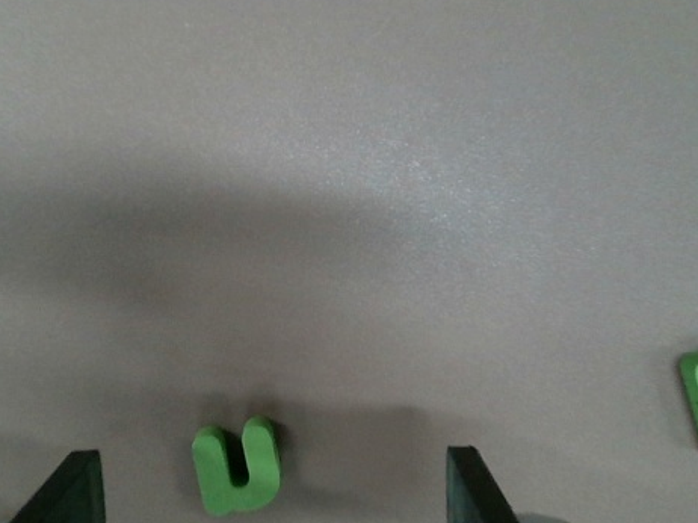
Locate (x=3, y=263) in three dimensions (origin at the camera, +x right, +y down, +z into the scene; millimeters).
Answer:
(-99, 1, 161)

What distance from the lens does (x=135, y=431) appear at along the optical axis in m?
0.17

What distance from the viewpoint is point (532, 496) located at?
0.590 feet

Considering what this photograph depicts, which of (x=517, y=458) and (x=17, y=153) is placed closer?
(x=17, y=153)

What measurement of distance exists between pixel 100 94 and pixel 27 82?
0.02 meters

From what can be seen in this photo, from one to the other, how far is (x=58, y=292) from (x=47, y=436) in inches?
1.69

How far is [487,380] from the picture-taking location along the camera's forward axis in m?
0.17

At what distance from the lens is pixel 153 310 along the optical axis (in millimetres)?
166

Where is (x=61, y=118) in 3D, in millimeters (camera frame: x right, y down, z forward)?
(-81, -40, 158)

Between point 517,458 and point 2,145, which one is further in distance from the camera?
point 517,458

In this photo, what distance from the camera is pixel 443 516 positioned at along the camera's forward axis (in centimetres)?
17.8

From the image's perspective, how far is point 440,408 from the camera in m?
0.17

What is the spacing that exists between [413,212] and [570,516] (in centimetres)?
10.4

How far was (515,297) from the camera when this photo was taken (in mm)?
174

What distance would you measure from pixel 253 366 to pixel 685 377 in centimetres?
12.7

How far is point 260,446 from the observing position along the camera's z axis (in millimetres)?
165

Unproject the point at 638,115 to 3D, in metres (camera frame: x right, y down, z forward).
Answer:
(0.083, -0.042, 0.171)

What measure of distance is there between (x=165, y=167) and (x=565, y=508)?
15.6 cm

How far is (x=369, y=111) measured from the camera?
165 mm

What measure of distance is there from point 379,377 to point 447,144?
0.07 metres
